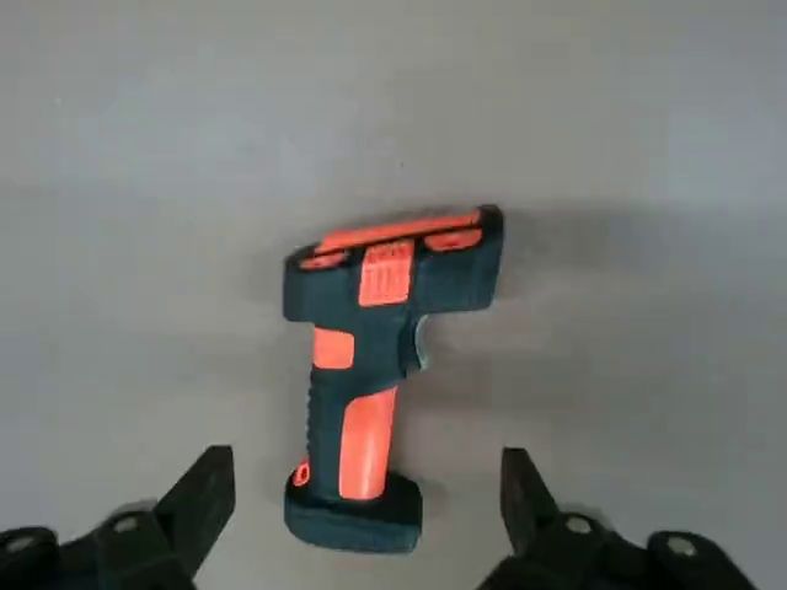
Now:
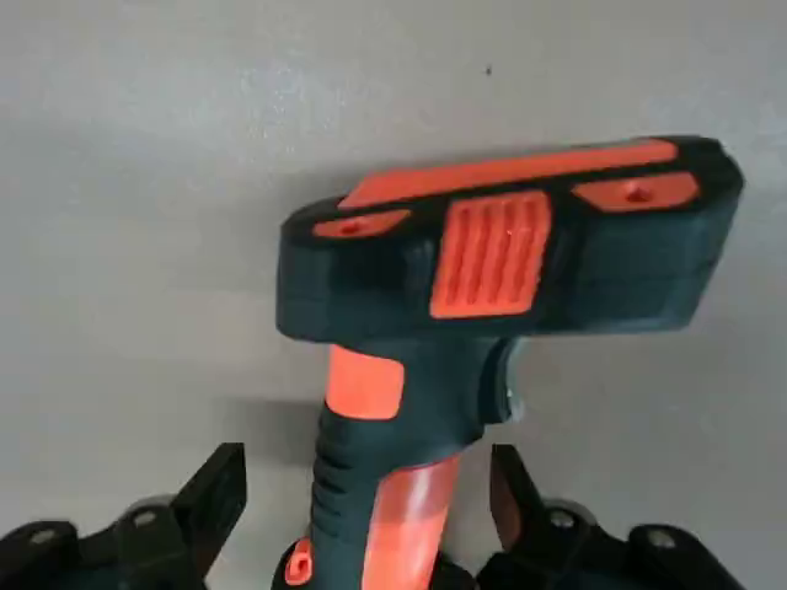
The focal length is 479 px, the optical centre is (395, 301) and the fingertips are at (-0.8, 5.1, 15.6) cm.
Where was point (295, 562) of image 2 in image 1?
[299, 472]
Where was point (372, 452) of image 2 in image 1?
[340, 388]
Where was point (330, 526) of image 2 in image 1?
[317, 438]
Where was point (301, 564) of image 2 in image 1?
[303, 472]
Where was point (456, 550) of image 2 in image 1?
[401, 466]
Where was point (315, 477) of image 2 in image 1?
[309, 411]
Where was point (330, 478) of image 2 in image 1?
[317, 406]
